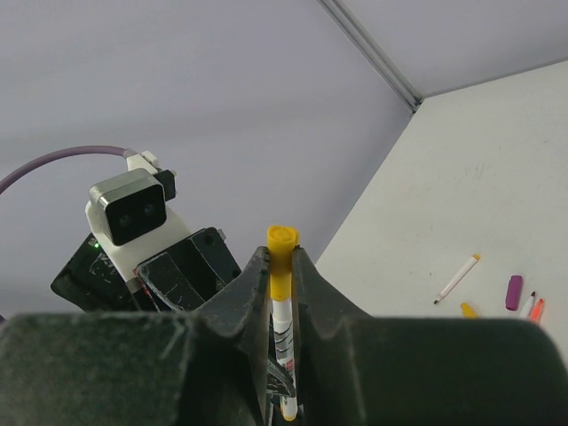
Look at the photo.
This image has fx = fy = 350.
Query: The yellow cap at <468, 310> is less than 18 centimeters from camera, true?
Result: Nope
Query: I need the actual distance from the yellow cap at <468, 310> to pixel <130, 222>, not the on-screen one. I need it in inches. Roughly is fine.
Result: 16 inches
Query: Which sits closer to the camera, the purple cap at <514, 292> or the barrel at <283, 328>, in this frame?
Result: The barrel
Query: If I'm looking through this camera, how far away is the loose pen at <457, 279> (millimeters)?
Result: 468 millimeters
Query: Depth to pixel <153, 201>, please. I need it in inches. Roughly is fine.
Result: 9 inches
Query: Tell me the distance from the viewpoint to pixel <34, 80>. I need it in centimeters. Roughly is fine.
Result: 59 centimeters
